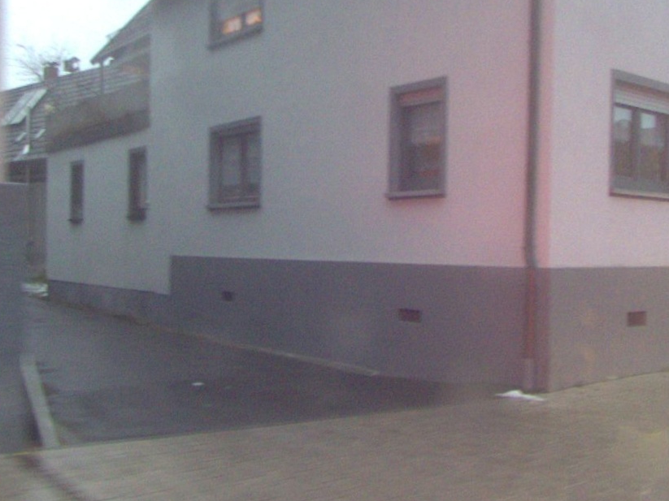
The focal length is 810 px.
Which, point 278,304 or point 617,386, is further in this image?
point 278,304

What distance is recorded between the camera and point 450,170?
396 inches

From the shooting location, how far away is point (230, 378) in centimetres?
898

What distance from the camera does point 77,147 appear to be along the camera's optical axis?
19.1 meters

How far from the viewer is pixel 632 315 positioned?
1002 cm

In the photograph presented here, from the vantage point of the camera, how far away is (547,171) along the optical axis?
9.09m

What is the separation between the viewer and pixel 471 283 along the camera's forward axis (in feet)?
32.0

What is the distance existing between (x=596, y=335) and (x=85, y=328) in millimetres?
8359

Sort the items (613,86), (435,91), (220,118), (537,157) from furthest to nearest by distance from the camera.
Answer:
1. (220,118)
2. (435,91)
3. (613,86)
4. (537,157)

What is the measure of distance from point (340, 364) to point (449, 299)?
6.92 feet

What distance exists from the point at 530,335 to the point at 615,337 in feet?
4.37

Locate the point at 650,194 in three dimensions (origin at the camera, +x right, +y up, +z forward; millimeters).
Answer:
(3827, 652, 10331)

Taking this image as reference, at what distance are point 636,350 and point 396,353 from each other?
2848 millimetres

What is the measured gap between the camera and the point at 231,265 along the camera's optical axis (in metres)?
13.6

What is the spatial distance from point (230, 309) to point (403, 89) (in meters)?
4.90

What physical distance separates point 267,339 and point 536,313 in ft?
16.7

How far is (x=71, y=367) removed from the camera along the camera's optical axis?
9646 millimetres

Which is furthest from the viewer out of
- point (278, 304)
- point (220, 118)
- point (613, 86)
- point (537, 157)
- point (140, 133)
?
point (140, 133)

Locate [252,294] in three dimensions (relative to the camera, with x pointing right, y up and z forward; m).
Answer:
(-1.36, -0.69, 13.09)

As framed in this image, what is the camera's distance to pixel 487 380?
9.43m

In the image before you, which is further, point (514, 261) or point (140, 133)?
point (140, 133)

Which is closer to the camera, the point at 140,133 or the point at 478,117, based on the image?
the point at 478,117

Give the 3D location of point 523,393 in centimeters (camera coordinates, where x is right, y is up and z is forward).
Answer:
(192, -143, 855)
